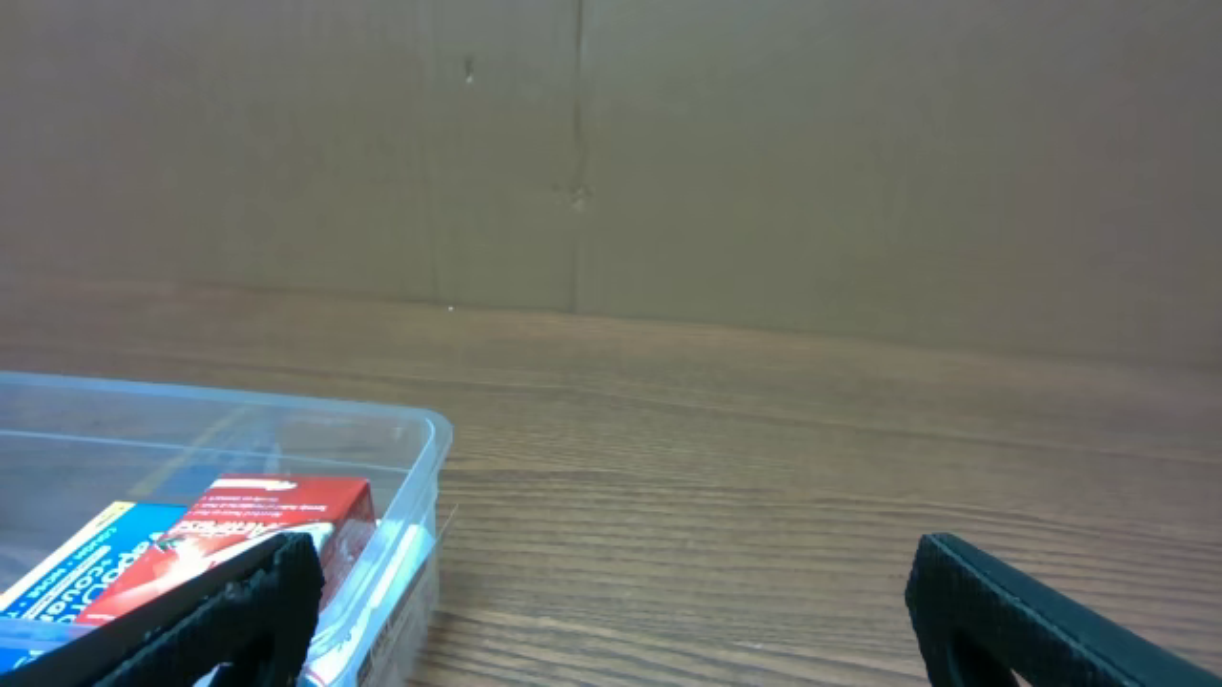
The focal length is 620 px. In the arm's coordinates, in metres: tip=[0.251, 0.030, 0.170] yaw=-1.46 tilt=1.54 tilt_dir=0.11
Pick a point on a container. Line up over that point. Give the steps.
Container: at (107, 439)
Going straight down, the gripper lands: below the image
Offset right in the image ≈ -0.247 m
Offset up in the image ≈ 0.183 m
Image right, in the arm's axes = (cos(yaw), sin(yaw)) = (cos(-1.46), sin(-1.46)) = (0.111, -0.994)
Image up, in the arm's axes = (-sin(yaw), cos(yaw)) = (0.994, 0.111)
Move = offset right × image right + offset up × image up = -0.247 × (0.111, -0.994) + 0.183 × (0.994, 0.111) = (0.154, 0.266) m
New position = tip + move = (0.251, 0.030) + (0.154, 0.266) = (0.405, 0.296) m
Distance to move = √(0.154² + 0.266²) = 0.307 m
Lined up before moving (within 0.02 m)? 0.307 ≥ 0.02, so no
